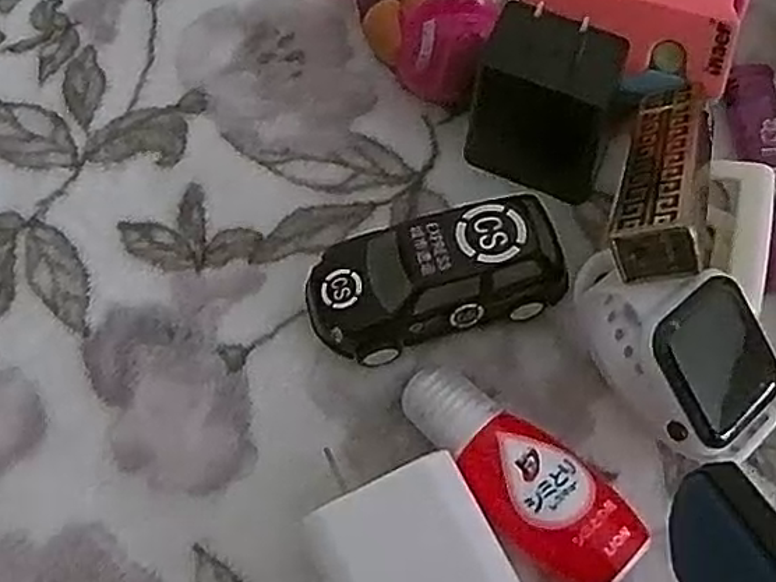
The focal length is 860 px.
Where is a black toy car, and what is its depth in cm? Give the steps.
Position in the image: (482, 263)
Edges: (308, 319), (557, 239)
Size in the image = √((557 - 308)² + (319 - 239)²) = 262 px
Physical size ≈ 7.3 cm
Distance = focal length · physical size / size in the image = 860 · 7.3 / 262 = 24.0 cm
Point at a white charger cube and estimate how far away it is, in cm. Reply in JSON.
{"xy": [412, 565], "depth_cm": 19.3}
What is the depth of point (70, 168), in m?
0.292
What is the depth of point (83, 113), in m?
0.302
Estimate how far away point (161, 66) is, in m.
0.308
